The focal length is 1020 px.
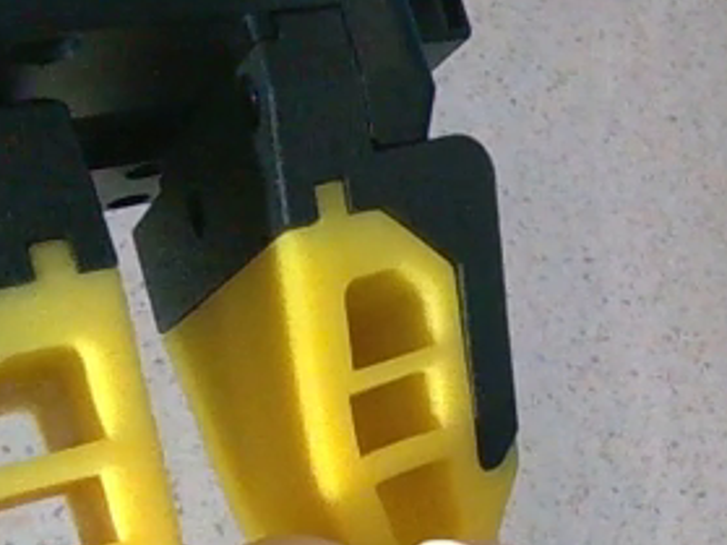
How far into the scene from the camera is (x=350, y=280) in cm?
12.0

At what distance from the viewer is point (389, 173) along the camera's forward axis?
121mm

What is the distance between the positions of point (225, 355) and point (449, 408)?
0.098 ft

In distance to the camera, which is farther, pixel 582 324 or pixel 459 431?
pixel 582 324

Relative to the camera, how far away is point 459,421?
4.91 inches

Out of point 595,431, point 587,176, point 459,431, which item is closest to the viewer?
point 459,431

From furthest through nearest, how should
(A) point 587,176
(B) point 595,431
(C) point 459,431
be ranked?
1. (A) point 587,176
2. (B) point 595,431
3. (C) point 459,431

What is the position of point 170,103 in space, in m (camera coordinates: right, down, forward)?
(-0.022, -0.020, 0.125)

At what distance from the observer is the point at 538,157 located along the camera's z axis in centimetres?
49.9

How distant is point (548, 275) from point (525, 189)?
4.4 centimetres

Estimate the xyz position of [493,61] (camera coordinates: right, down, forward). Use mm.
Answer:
(66, -105, 508)

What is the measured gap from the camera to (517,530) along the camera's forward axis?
417mm

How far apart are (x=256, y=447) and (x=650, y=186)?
0.436 m

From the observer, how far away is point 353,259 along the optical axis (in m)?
0.119

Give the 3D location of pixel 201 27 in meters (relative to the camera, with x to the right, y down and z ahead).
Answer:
(-0.016, -0.025, 0.109)

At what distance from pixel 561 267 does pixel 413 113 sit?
367mm

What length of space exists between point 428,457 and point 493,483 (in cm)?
1.0

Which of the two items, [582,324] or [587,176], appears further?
[587,176]

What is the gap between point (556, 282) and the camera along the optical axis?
1.559 ft

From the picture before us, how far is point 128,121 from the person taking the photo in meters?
0.126

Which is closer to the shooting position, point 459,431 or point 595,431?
point 459,431

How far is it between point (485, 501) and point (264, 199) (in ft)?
0.150

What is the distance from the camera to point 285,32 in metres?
0.114
